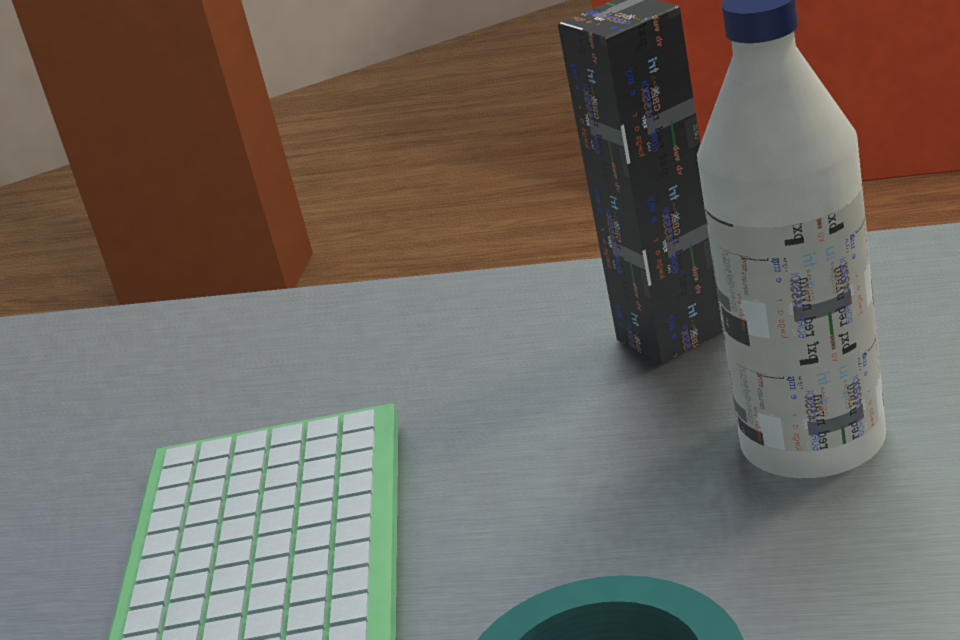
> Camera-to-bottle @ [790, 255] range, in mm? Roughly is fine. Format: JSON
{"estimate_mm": 695}
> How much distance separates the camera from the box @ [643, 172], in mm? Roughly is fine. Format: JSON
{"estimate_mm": 813}
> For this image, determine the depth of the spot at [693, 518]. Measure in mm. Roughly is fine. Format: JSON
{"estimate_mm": 743}
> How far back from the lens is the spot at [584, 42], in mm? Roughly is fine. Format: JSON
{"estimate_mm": 791}
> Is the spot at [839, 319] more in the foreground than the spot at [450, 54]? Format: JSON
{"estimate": true}
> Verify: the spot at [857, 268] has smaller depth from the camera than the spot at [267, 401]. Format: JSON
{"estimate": true}
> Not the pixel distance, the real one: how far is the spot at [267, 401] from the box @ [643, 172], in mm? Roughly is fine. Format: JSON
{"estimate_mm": 253}
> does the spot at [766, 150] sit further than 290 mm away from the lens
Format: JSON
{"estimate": true}
